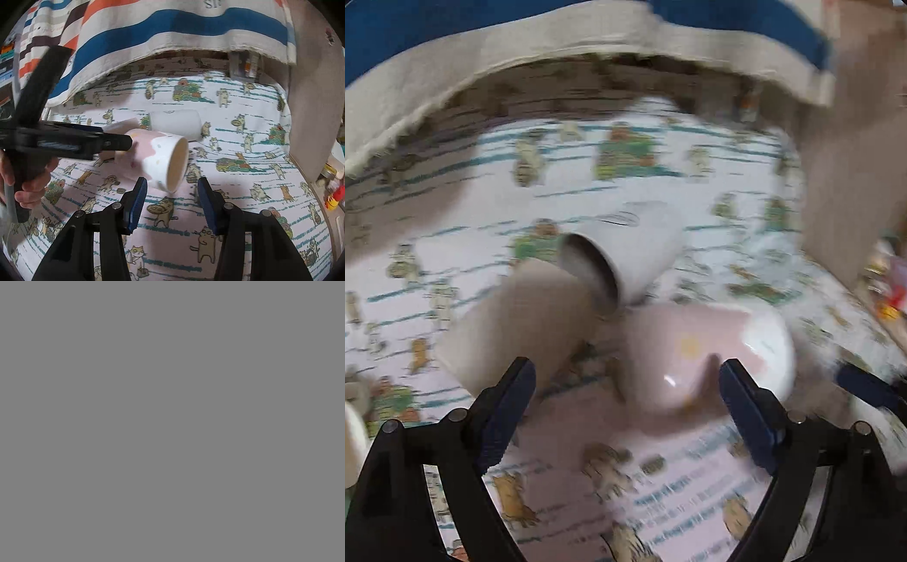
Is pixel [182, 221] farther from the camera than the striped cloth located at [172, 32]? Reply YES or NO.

NO

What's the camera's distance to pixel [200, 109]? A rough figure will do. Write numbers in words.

thirty-three centimetres

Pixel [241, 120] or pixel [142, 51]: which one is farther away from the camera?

pixel [241, 120]

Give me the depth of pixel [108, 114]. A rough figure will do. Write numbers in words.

thirty-nine centimetres

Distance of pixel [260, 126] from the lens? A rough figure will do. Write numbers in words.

thirty-one centimetres

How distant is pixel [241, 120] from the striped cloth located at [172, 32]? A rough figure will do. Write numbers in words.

twenty-seven centimetres

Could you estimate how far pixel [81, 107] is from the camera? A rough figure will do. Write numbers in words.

thirty-nine centimetres

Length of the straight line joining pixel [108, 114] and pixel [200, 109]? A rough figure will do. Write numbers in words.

twenty-nine centimetres

